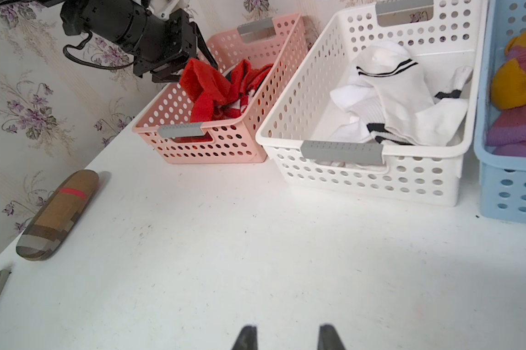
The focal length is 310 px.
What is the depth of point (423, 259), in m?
0.277
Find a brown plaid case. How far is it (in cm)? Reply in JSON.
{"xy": [57, 215], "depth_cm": 48.7}
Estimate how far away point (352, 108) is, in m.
0.348
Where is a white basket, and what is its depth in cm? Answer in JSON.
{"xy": [421, 172], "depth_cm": 26.8}
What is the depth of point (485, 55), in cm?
29.8
